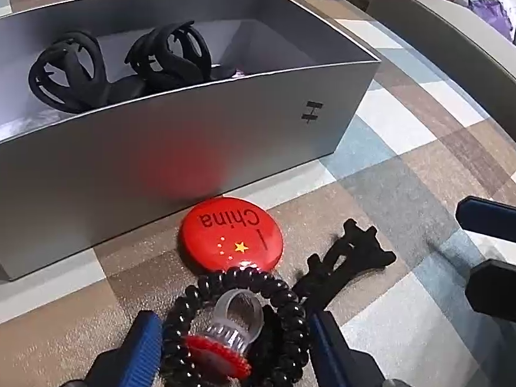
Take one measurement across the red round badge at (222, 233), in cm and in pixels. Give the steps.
Real size ≈ 4.2 cm
Edge pixels: (180, 233), (281, 234)
Size in the image = √((281 − 180)² + (234 − 233)²) = 101 px
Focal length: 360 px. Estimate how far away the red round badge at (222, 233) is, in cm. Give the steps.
Depth = focal length × real size ÷ size in the image = 360 × 4.2 ÷ 101 = 15.0 cm
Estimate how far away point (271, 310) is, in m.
0.127
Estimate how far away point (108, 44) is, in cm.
16.4
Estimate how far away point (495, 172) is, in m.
0.248
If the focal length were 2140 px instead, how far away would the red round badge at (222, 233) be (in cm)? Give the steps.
Depth = focal length × real size ÷ size in the image = 2140 × 4.2 ÷ 101 = 89.0 cm
